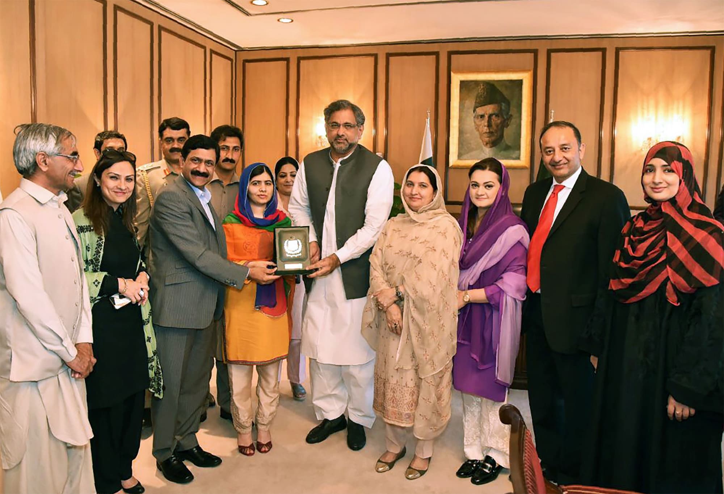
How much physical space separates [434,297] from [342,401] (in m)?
1.07

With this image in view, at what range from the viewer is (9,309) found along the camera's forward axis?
1976mm

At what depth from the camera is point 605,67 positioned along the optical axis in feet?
20.2

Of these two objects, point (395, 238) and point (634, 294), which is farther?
point (395, 238)

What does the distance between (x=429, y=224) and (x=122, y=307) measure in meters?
1.55

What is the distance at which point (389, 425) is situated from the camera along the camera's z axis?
292 centimetres

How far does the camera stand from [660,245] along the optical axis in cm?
202

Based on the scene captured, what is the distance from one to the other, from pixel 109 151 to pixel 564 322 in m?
2.24

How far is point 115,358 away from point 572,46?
19.5ft

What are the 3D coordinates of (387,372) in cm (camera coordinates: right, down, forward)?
(14, 67, 283)

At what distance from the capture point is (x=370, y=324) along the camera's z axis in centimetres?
296

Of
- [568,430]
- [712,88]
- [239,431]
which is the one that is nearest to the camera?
[568,430]

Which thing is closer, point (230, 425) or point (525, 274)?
point (525, 274)

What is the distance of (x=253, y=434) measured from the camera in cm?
333

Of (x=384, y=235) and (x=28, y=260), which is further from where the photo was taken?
(x=384, y=235)

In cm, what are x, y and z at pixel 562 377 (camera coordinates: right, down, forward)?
(98, 64, 257)

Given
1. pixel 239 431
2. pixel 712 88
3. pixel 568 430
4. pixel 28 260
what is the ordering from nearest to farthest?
pixel 28 260 < pixel 568 430 < pixel 239 431 < pixel 712 88

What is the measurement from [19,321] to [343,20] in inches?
185

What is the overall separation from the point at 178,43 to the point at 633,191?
5484mm

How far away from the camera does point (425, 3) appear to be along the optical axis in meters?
5.12

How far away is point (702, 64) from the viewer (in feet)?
19.8

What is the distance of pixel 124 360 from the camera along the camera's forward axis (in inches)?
93.6

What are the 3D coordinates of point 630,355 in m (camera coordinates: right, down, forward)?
(1.06, 0.43, 2.09)
